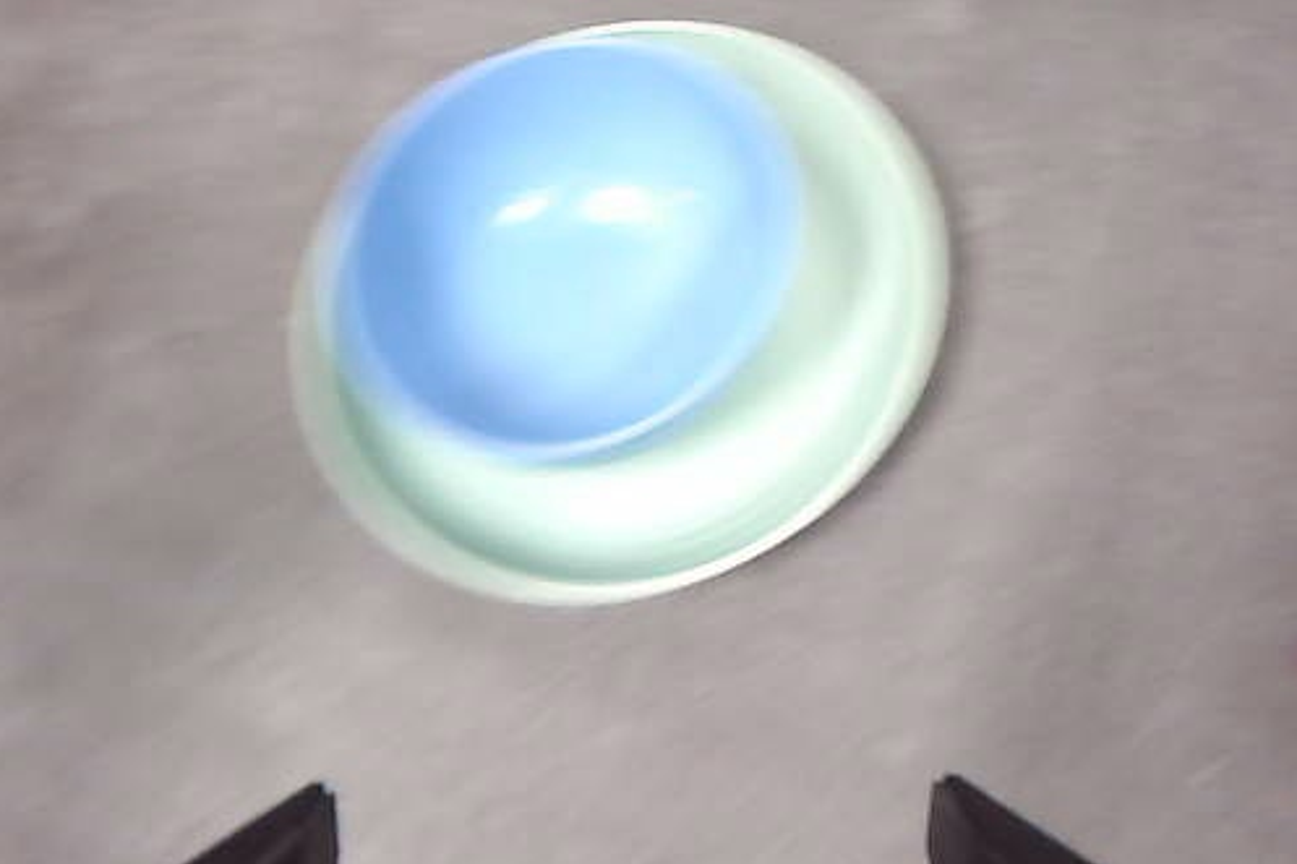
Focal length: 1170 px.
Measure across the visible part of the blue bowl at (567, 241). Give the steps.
Actual size ~ 13.4 cm
Edges: (478, 441), (649, 45)
Size in pixels = sqrt((649 - 478)**2 + (441 - 45)**2) = 431 px
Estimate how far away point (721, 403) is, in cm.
37.9
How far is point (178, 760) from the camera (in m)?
0.373
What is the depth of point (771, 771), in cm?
34.1
